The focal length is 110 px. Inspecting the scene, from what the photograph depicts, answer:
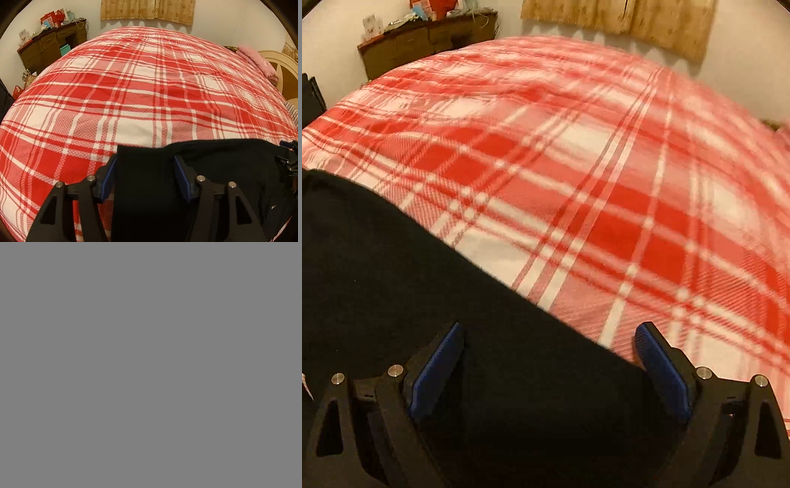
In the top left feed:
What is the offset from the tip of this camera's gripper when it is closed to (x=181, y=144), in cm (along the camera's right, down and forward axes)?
(4.4, -1.3, 0.4)

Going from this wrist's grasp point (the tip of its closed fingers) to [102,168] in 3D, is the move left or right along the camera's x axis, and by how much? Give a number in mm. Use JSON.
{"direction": "left", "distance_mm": 38}

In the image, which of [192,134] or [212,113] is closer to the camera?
[192,134]

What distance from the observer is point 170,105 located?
0.616ft

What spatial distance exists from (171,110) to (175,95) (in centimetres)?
4.3

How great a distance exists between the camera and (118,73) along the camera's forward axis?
226mm

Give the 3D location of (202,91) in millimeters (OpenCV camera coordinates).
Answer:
(130, -82, 229)

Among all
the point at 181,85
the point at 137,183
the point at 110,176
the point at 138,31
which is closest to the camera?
the point at 110,176

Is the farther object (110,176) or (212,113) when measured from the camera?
(212,113)

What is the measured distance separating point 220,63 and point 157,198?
0.59 m

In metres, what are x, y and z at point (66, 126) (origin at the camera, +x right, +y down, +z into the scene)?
(-0.112, 0.000, 0.134)

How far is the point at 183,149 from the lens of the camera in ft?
0.43

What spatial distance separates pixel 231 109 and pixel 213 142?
139 millimetres

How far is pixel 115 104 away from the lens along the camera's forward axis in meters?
0.17

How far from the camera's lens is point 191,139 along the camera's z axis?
0.503ft

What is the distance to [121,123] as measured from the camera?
0.505 ft

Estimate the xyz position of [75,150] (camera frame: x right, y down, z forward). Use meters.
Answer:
(-0.086, 0.029, 0.120)

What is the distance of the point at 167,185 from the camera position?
4.29 inches

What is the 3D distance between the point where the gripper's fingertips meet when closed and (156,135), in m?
0.04

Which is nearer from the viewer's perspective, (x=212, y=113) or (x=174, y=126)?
(x=174, y=126)

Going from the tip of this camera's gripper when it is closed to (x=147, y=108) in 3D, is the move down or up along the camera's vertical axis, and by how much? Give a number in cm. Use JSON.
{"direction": "up", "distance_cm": 6.3}

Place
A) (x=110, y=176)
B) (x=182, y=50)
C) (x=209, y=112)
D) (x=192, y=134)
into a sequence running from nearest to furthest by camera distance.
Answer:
(x=110, y=176), (x=192, y=134), (x=209, y=112), (x=182, y=50)

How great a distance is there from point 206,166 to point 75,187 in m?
0.14

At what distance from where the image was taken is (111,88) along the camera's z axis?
19.4 centimetres

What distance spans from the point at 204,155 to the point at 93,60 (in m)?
0.33

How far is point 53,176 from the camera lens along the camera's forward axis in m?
0.09

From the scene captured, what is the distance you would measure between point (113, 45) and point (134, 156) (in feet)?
1.33
